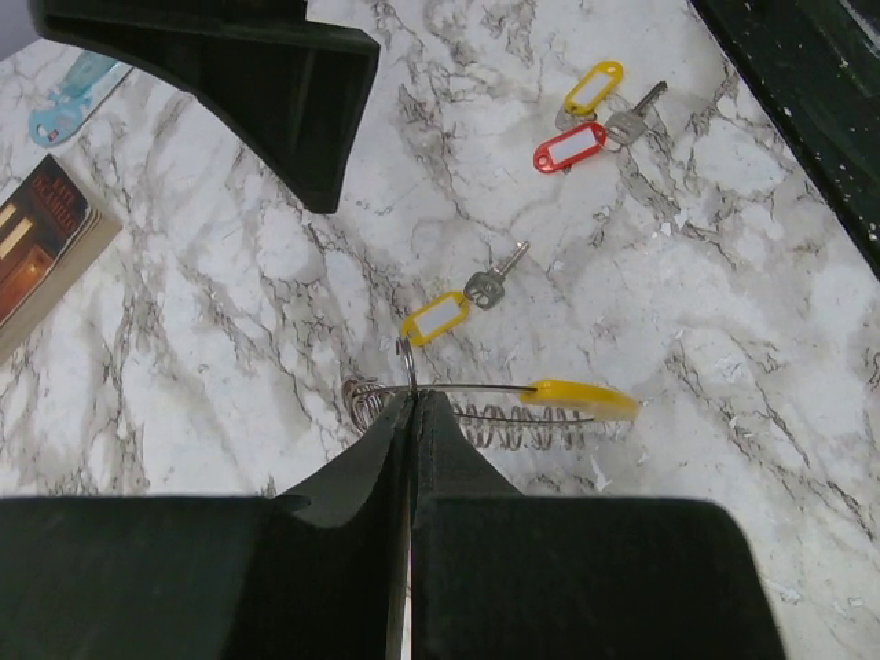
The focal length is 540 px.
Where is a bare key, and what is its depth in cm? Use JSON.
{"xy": [624, 127], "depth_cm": 34.9}
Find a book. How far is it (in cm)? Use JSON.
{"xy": [57, 230], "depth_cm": 45.7}
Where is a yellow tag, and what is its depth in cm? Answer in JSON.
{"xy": [607, 74], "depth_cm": 36.4}
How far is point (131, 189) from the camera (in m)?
0.474
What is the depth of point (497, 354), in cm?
33.3
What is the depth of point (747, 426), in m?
0.283
